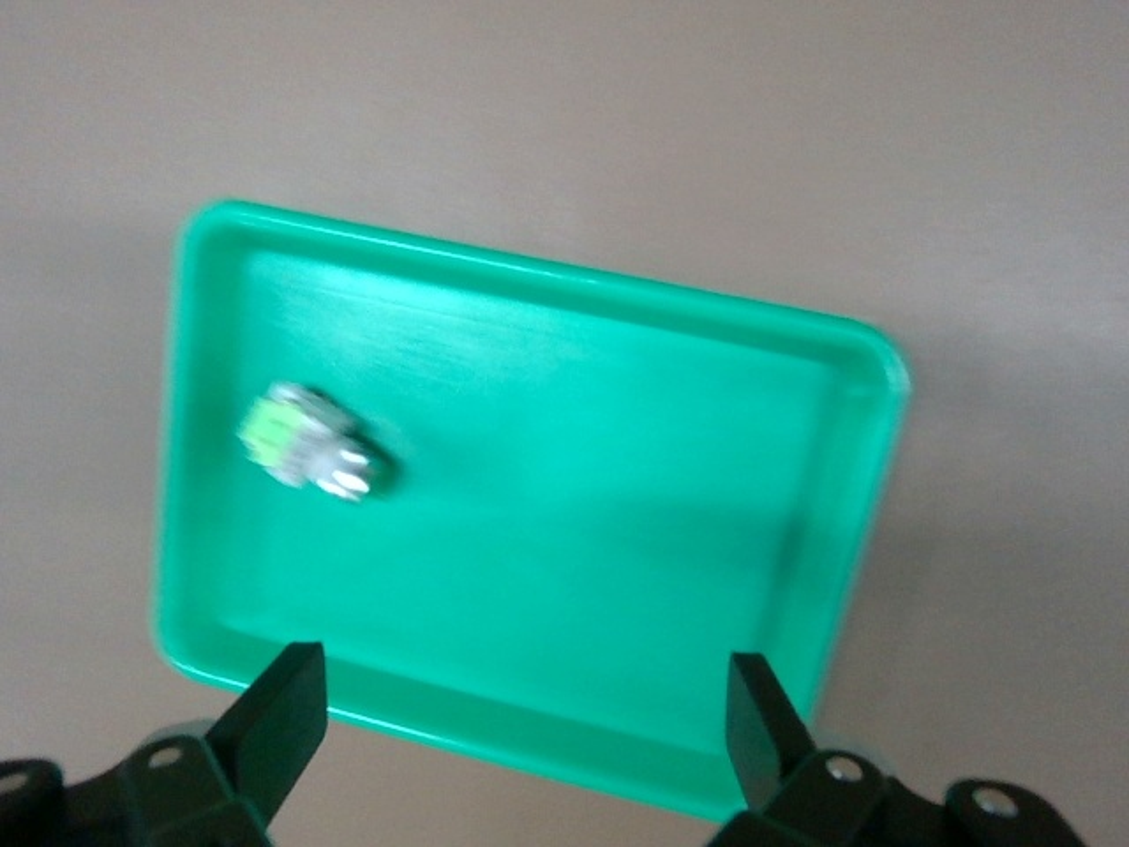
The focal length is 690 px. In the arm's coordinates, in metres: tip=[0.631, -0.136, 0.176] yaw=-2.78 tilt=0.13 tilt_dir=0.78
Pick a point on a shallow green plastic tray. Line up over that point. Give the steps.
Shallow green plastic tray: at (632, 498)
Where the gripper would land: (593, 504)
Gap right in the picture ~ 0.019 m
Gap up in the picture ~ 0.003 m
Picture right, in the arm's axes = (cos(yaw), sin(yaw)) = (cos(-2.78), sin(-2.78)) = (-0.935, -0.354)
Picture up, in the arm's axes = (-sin(yaw), cos(yaw)) = (0.354, -0.935)
Move = gap right * picture right + gap up * picture up = 0.019 * (-0.935, -0.354) + 0.003 * (0.354, -0.935) = (-0.017, -0.010) m
Target = tip + move = (0.631, -0.136) + (-0.017, -0.010) = (0.614, -0.146) m
Distance to move = sqrt((-0.017)**2 + (-0.010)**2) = 0.01972 m
Lined up already (within 0.02 m)? 0.01972 < 0.02, so yes
